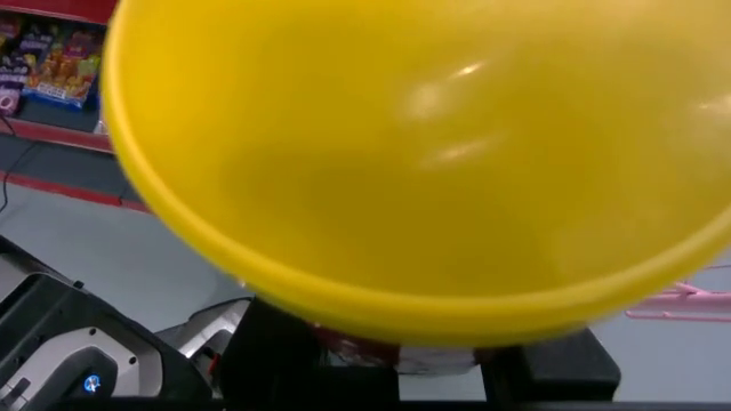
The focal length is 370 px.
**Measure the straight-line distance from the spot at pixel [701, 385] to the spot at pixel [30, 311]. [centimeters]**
About 155.4 centimeters apart.

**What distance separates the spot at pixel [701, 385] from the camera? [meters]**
I'd say 1.075 meters.

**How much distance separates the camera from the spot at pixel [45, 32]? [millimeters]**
The depth is 910 millimeters.

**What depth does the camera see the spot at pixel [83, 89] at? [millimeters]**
It's roughly 827 millimeters from the lens.

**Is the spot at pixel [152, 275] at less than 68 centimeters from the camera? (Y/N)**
N

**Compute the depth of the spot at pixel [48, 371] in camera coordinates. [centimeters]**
The camera is 39.2 centimeters from the spot at pixel [48, 371].

